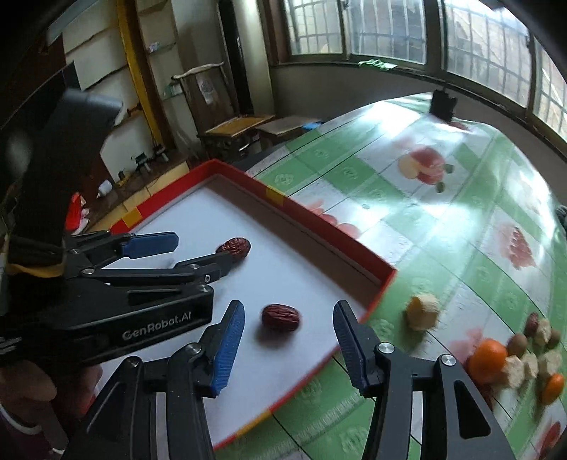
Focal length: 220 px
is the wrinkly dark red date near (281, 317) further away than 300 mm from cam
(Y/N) N.
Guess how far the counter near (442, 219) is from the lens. 207 mm.
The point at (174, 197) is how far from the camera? 258 mm.
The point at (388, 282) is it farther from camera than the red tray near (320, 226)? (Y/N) N.
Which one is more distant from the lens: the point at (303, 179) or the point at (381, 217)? The point at (303, 179).
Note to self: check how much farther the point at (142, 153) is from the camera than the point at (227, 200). 1122 mm.
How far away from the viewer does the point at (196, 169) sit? 262 mm.
